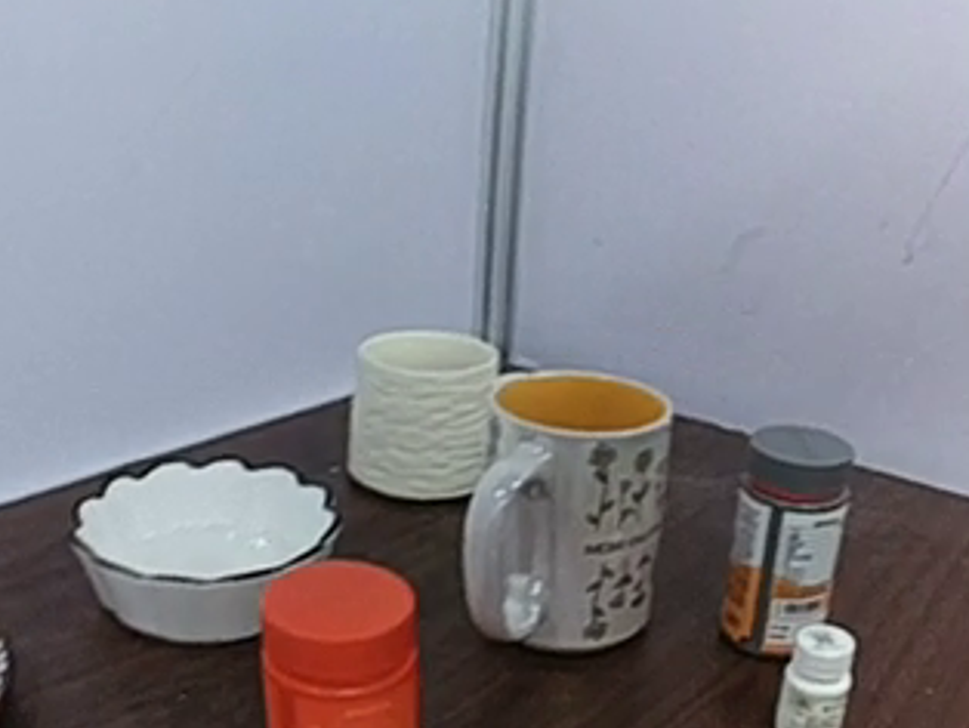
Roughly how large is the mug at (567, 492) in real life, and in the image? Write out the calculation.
Physical size ≈ 13.9 cm
Opposite edges: (546, 650), (584, 375)
Size in pixels = √((584 - 546)² + (650 - 375)²) = 278 px
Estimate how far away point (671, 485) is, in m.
0.695
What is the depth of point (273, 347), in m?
0.773
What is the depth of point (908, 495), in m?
0.700
